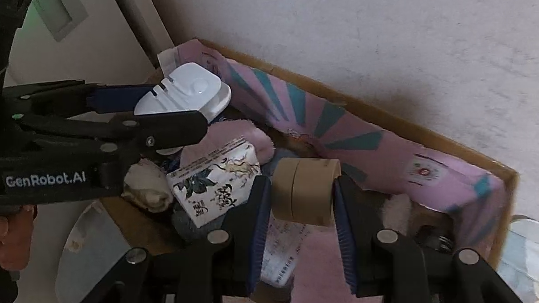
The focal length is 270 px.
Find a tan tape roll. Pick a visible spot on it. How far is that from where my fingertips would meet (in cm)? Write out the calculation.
Where the fingertips would meet: at (300, 186), depth ~ 12.9 cm
Tan tape roll: at (302, 183), depth ~ 11.9 cm
Ahead = object depth - fingertip depth = 11.9 - 12.9 = -1.0 cm
Right of the fingertips ~ 0.1 cm
Down from the fingertips ~ -0.4 cm
Total distance = sqrt(ahead**2 + right**2 + down**2) = sqrt((-1.0)**2 + 0.1**2 + (-0.4)**2) = 1.1 cm
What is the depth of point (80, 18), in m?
0.21
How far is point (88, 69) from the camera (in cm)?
23.6
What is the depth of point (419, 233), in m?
0.20
